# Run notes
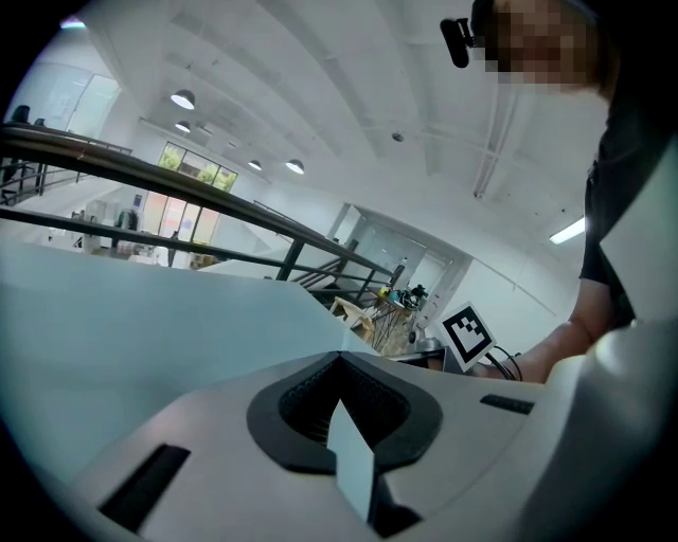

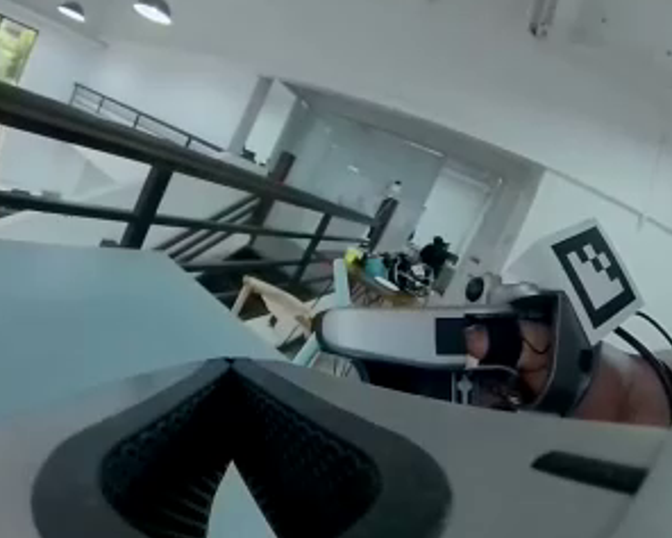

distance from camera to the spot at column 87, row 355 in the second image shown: 0.42 m
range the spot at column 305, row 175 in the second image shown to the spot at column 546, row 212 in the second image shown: 3.54 m
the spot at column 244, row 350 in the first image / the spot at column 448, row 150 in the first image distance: 4.02 m
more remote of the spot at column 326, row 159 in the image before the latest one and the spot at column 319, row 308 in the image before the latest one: the spot at column 326, row 159 in the image before the latest one
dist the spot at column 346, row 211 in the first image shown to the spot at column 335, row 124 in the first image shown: 2.43 m
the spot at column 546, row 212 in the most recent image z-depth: 3.23 m
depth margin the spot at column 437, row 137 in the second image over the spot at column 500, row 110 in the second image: 1.58 m
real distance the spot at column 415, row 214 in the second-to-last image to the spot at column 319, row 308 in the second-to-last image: 3.60 m
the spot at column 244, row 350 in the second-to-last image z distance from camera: 0.33 m
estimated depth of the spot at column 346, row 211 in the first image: 4.67 m
